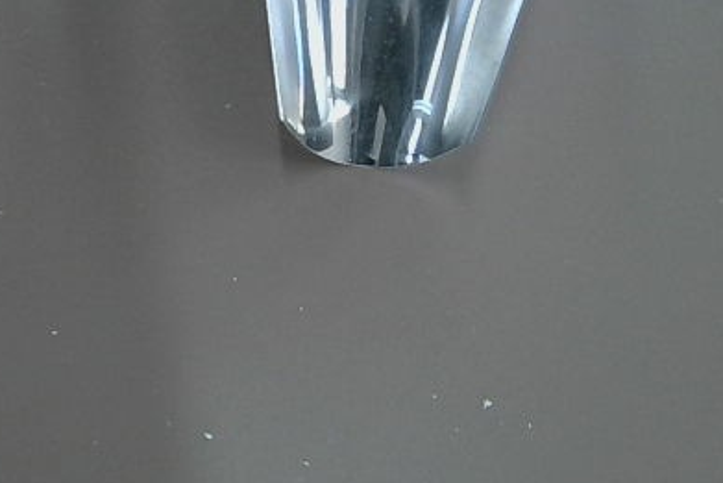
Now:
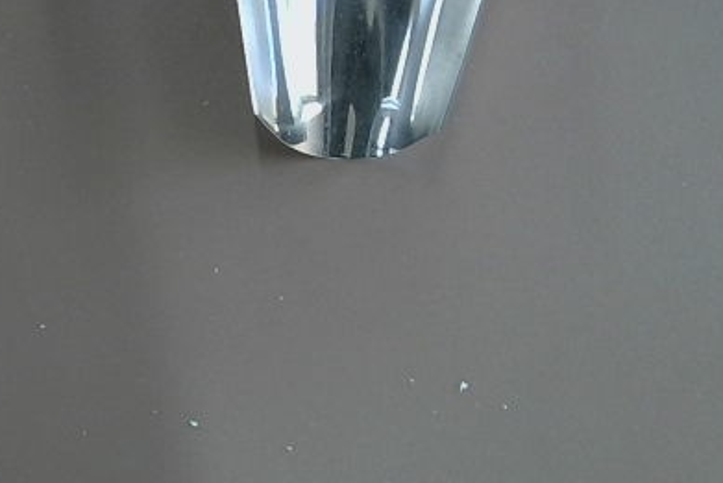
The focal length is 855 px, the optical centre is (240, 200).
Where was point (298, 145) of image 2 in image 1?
[324, 151]
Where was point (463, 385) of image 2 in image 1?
[486, 403]
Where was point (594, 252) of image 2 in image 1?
[626, 269]
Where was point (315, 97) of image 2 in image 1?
[343, 94]
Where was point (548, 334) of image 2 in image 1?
[576, 352]
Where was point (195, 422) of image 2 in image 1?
[209, 435]
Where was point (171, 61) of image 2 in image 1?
[193, 61]
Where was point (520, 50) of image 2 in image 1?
[556, 58]
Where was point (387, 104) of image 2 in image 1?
[419, 106]
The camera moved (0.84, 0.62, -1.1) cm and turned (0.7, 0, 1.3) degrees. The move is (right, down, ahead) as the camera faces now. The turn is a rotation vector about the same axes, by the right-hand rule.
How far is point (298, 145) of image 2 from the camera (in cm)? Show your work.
Match in image 1: (324, 151)
Lens distortion: small
Without the rotation = (324, 151) rotated by (-0.7, 0, -1.3) degrees = (323, 160)
Parallax in x = 323 - 298 = 25 px
Pixels from centre = 323 - 240 = 83 px
Depth = (focal length * move right - pixels from centre * move ahead) / parallax = (855 * 0.84 - 83 * (-1.1)) / 25 = (718.2 - (-91.3)) / 25 = 809.5 / 25 = 32.4 cm
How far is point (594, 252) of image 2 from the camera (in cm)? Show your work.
Match in image 1: (626, 269)
Lens distortion: small
Without the rotation = (626, 269) rotated by (-0.7, 0, -1.3) degrees = (628, 271)
Parallax in x = 628 - 594 = 34 px
Pixels from centre = 628 - 240 = 388 px
Depth = (focal length * move right - pixels from centre * move ahead) / parallax = (855 * 0.84 - 388 * (-1.1)) / 34 = (718.2 - (-426.8)) / 34 = 1145 / 34 = 33.7 cm
